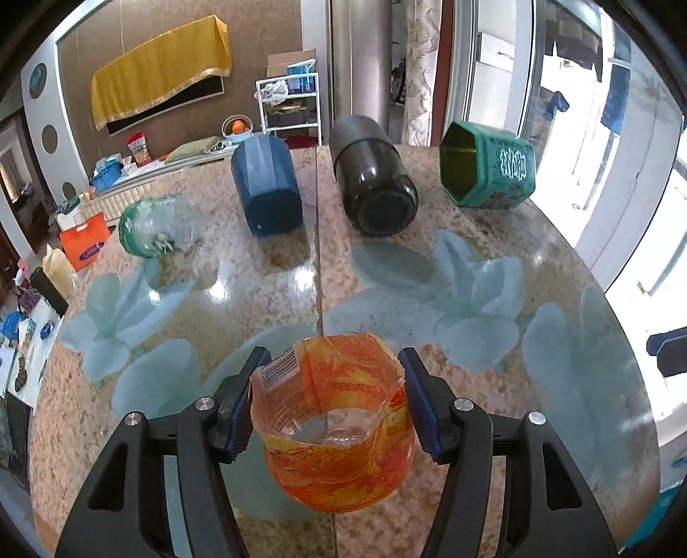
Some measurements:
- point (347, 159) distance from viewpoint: 239 mm.
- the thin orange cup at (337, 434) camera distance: 136 mm.
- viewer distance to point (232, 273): 223 mm.
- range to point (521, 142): 215 mm.
